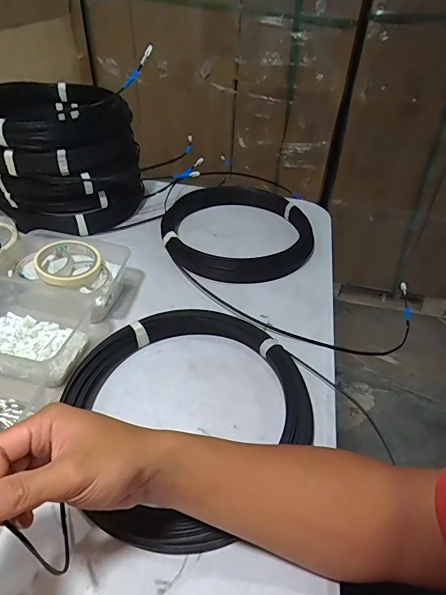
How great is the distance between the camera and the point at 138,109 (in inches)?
53.99

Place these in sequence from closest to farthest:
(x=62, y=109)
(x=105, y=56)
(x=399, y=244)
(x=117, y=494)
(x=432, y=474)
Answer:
(x=117, y=494)
(x=432, y=474)
(x=62, y=109)
(x=105, y=56)
(x=399, y=244)

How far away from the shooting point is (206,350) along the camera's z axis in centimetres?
55.4

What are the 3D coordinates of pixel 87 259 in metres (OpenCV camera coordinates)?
(-0.212, -0.059, 0.616)

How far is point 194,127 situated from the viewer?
134.5cm

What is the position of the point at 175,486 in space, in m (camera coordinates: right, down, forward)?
(-0.036, 0.144, 0.301)

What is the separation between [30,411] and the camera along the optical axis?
470 mm

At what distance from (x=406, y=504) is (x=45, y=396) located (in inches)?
15.84

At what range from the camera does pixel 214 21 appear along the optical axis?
116.8 centimetres

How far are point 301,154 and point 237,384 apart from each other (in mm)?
1044

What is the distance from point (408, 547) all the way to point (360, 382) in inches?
44.16

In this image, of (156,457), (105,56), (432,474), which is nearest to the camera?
(156,457)

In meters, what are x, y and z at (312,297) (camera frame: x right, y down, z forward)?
(0.148, 0.000, 0.648)

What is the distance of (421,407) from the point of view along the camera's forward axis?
1.312 meters

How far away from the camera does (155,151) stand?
1.431 meters

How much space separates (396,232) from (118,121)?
1.043 meters

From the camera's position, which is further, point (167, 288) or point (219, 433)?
point (167, 288)

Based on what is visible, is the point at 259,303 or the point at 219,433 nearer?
the point at 219,433

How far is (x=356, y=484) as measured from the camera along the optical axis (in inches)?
13.03

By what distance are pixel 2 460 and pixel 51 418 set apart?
38 millimetres

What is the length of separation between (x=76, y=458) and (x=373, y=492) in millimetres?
239

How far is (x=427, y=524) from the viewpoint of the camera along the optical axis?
311mm

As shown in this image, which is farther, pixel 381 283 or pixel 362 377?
pixel 381 283
